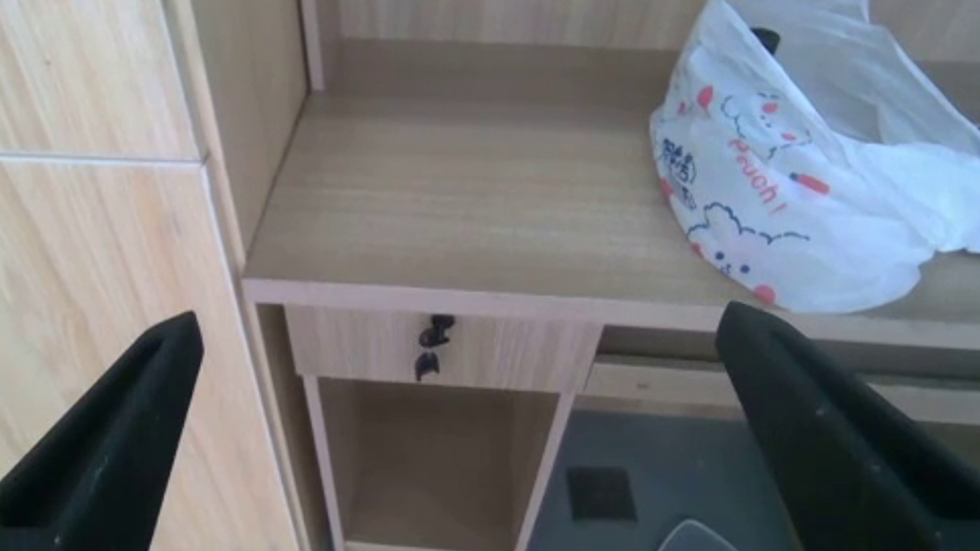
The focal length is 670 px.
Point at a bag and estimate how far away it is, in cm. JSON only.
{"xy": [821, 165], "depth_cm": 48.1}
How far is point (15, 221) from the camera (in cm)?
51.3
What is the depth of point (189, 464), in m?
0.763
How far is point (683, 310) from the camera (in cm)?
53.7
